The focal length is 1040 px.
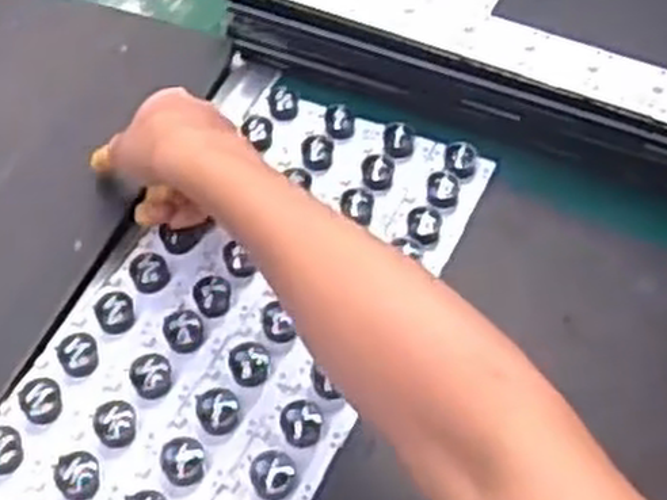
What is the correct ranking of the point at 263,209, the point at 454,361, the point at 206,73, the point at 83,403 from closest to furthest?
the point at 454,361 → the point at 263,209 → the point at 83,403 → the point at 206,73

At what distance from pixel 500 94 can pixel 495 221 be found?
88 mm

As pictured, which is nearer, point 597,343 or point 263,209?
point 263,209

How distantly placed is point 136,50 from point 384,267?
39.3cm

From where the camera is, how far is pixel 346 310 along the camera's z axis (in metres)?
0.457

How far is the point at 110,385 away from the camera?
604mm

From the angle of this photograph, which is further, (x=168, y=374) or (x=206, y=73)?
(x=206, y=73)

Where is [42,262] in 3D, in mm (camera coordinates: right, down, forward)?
(-180, 7, 650)

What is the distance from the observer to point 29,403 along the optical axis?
1.912 ft

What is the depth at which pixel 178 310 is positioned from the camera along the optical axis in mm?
622

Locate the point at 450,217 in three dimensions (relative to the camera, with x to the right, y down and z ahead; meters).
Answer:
(0.076, -0.022, 0.676)

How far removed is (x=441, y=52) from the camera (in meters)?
0.685

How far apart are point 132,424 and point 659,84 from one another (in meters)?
0.390

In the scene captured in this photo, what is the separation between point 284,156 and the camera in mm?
712

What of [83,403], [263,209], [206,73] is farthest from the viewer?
[206,73]

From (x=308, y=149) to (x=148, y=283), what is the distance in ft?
0.473

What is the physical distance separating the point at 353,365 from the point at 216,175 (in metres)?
0.129

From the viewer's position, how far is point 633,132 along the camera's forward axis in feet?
2.187

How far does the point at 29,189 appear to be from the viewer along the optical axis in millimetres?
687

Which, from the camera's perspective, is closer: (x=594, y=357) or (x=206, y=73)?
(x=594, y=357)

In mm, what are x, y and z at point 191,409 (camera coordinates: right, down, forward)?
(-79, 87, 592)

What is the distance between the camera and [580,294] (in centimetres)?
65.0

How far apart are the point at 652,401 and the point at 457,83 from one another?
244 mm
